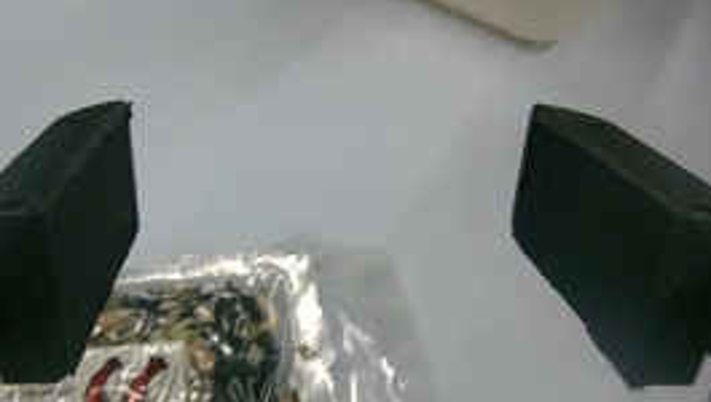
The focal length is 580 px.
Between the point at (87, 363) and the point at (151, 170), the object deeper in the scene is the point at (151, 170).
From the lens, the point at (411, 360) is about 22.6cm away.
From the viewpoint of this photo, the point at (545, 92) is 33.9cm away.
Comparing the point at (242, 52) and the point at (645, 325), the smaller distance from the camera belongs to the point at (645, 325).
